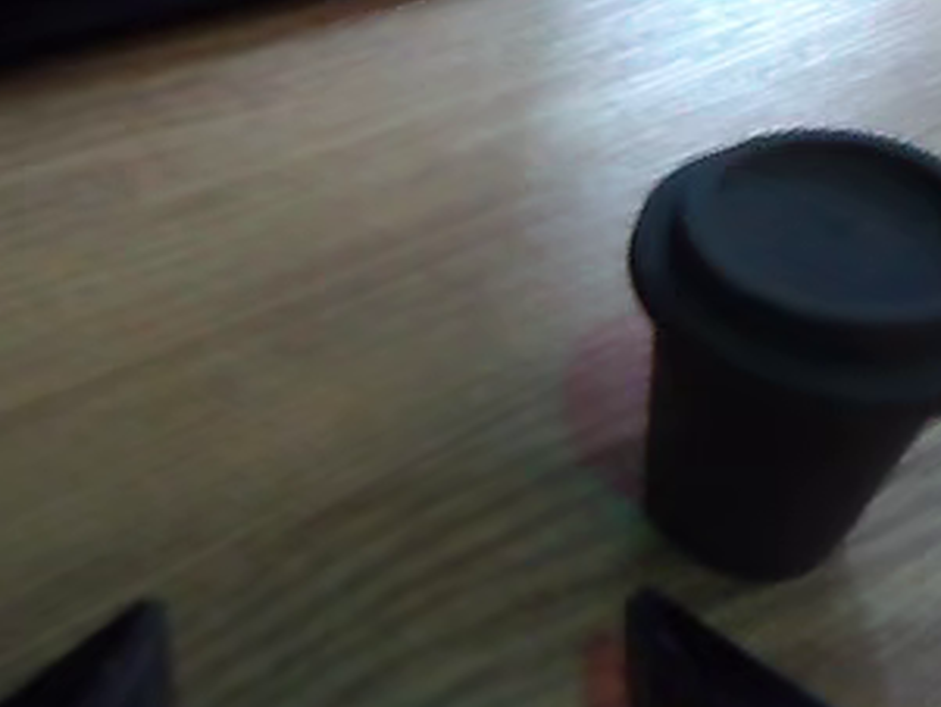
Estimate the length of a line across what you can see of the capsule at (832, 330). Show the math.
Physical size ~ 4.2 cm
Opposite edges: (821, 128), (844, 537)
Apparent size = sqrt((844 - 821)**2 + (537 - 128)**2) = 410 px
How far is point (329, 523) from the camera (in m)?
0.155
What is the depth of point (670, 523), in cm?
15.4
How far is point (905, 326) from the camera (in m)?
0.121
